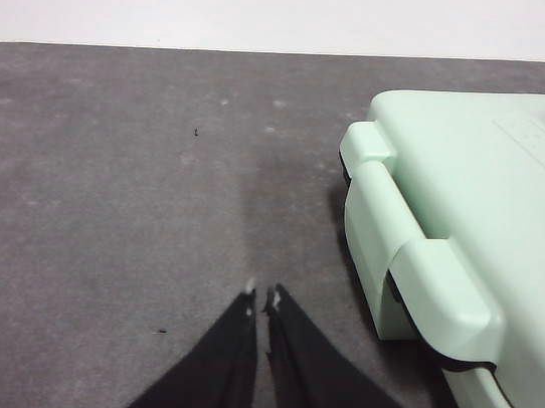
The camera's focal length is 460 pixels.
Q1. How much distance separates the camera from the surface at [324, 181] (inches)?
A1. 15.4 inches.

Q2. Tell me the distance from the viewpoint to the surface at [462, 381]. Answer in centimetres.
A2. 19.8 centimetres.

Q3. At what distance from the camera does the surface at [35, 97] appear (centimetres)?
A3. 48.9 centimetres.

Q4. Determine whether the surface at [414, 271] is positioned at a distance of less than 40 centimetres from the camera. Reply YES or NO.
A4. YES.

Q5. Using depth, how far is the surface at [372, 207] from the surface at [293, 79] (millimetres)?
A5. 382 millimetres.

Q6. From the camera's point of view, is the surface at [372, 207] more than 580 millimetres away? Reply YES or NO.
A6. NO.

